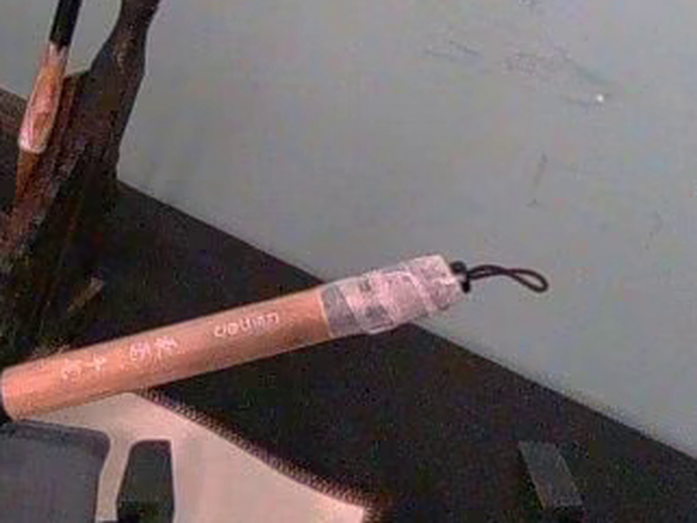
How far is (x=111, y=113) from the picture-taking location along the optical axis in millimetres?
275

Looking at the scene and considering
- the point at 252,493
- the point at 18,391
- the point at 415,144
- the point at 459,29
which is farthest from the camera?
the point at 415,144

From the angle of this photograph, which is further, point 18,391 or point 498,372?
point 498,372

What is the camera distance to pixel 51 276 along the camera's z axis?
0.304 meters

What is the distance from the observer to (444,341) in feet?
1.574

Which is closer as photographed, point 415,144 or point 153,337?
point 153,337

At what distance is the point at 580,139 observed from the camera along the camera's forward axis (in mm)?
428

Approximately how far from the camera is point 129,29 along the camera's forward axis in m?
0.265

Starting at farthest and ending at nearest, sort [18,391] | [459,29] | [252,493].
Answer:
1. [459,29]
2. [252,493]
3. [18,391]

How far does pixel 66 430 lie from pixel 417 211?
0.256 meters

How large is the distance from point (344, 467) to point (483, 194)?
0.165 meters

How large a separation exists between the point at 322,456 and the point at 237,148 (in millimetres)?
186

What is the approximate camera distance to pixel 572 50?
0.411 meters

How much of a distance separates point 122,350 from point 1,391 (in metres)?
0.032

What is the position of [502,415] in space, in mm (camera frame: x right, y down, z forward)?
(77, 77, 443)

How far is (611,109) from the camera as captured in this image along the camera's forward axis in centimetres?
41.9

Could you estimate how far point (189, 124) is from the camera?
0.473 meters

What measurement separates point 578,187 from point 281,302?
267mm

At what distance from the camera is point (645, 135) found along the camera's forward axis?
42.0cm

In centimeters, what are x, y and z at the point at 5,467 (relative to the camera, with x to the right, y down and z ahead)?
(-9.7, 5.8, 24.0)

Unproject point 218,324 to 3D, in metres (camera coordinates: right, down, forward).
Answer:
(-0.032, 0.015, 0.211)
